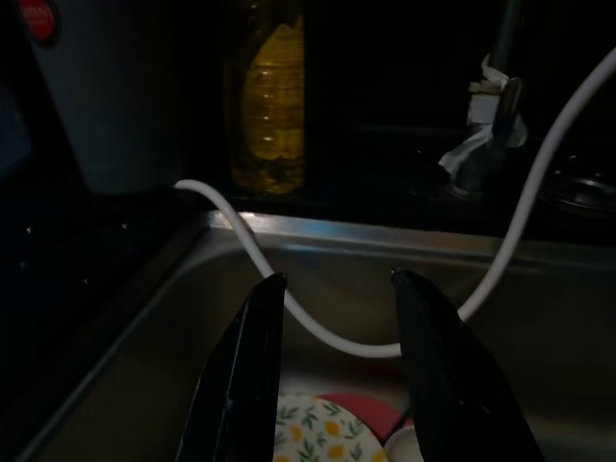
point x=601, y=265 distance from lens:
12.3 in
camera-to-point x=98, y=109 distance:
13.1 in
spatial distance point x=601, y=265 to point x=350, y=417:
10.4 in
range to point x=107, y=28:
11.9 in
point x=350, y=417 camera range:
15.0 in
